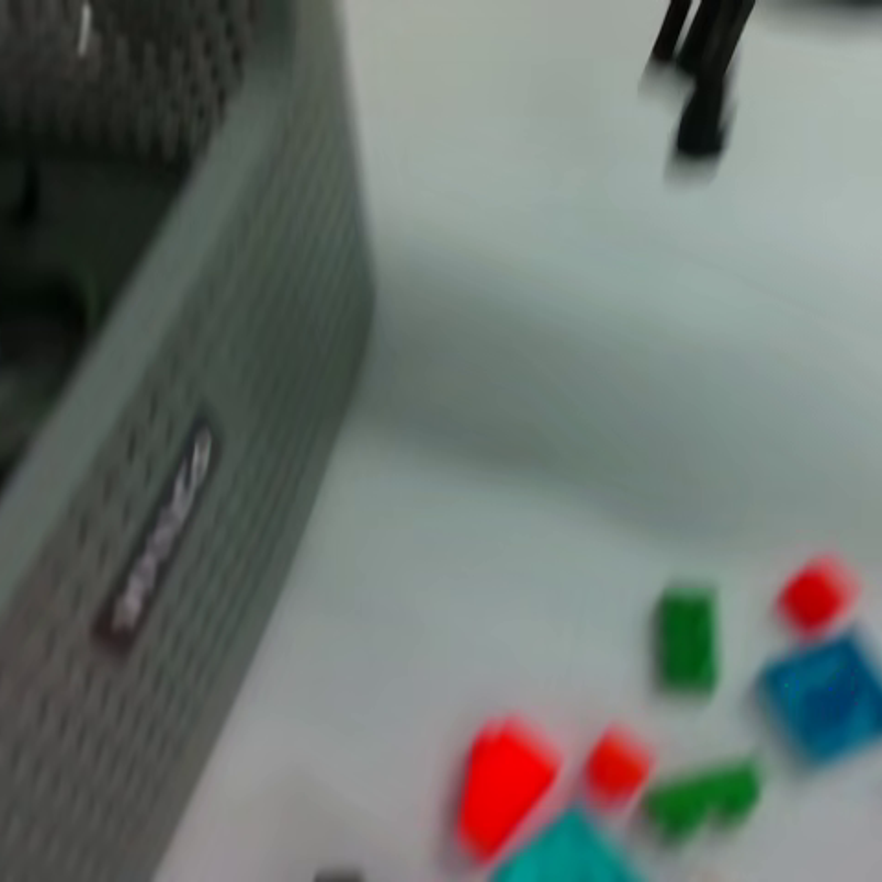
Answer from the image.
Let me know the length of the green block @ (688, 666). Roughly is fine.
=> It's about 3 cm long.
